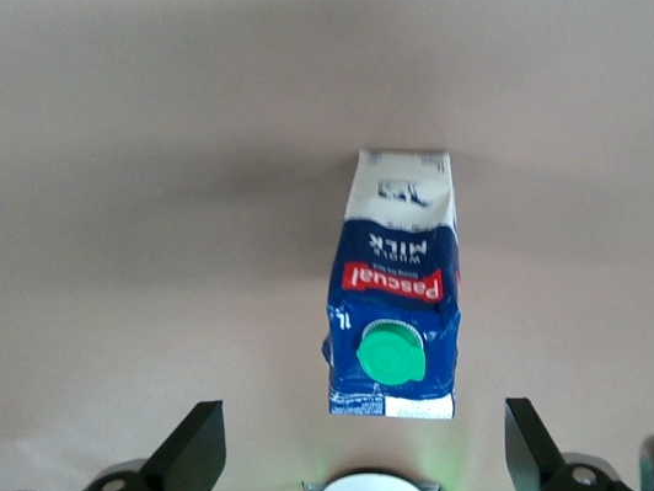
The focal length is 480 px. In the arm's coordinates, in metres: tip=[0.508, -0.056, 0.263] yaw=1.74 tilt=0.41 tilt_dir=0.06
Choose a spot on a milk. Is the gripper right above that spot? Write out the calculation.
Milk: at (393, 304)
Where the gripper would land: (394, 144)
Gap right in the image ≈ 0.006 m
Gap up in the image ≈ -0.023 m
Image right, in the arm's axes = (cos(yaw), sin(yaw)) = (cos(1.74), sin(1.74)) = (-0.168, 0.986)
Image up, in the arm's axes = (-sin(yaw), cos(yaw)) = (-0.986, -0.168)
Move = gap right × image right + gap up × image up = 0.006 × (-0.168, 0.986) + (-0.023) × (-0.986, -0.168) = (0.022, 0.010) m
Goal = tip + move = (0.508, -0.056) + (0.022, 0.010) = (0.530, -0.046) m
Distance to move = √(0.022² + 0.010²) = 0.024 m
Lined up (within 0.02 m)? 0.024 ≥ 0.02, so no
